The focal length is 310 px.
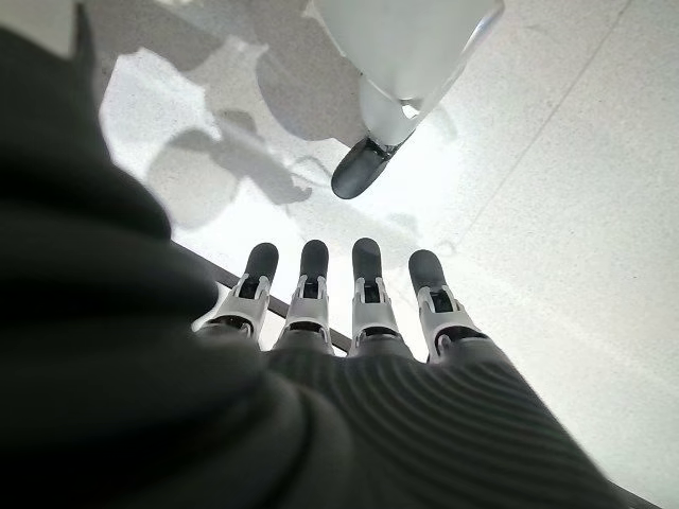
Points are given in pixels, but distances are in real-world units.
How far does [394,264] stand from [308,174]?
231 millimetres

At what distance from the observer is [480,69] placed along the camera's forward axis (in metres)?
0.513

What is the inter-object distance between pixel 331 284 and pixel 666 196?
601mm

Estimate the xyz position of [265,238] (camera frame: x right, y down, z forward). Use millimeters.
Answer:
(-88, -36, 597)

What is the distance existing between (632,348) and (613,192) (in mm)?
306

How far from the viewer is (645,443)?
632 millimetres

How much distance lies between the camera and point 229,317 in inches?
4.05

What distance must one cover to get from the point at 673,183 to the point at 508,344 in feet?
1.278

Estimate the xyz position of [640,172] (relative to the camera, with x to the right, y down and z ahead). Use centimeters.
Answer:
(56.2, -14.5, 52.9)

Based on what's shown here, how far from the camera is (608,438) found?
2.090 ft

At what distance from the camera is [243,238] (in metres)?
0.599

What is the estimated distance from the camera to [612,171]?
534 millimetres

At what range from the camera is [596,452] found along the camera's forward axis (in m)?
0.646

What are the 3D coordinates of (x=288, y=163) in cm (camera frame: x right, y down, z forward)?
(-4.3, -16.6, 56.0)

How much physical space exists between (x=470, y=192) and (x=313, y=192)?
0.907 ft

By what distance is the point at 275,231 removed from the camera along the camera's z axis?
59.4 cm

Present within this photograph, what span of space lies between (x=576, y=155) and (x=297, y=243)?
504mm

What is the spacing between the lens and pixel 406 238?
58.0 cm
